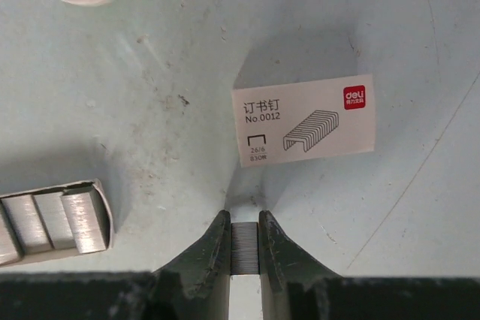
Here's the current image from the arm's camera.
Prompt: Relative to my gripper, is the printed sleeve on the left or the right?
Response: Right

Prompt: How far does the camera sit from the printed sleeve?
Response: About 123 millimetres

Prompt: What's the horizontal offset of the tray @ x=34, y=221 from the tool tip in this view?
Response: Left by 91 millimetres

